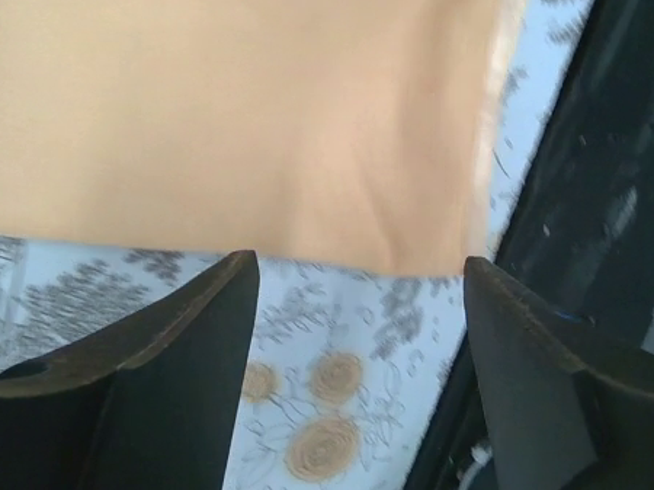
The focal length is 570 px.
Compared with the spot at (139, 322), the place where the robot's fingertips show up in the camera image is higher.
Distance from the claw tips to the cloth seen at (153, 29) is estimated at 123 mm.
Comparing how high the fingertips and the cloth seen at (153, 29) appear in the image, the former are lower.
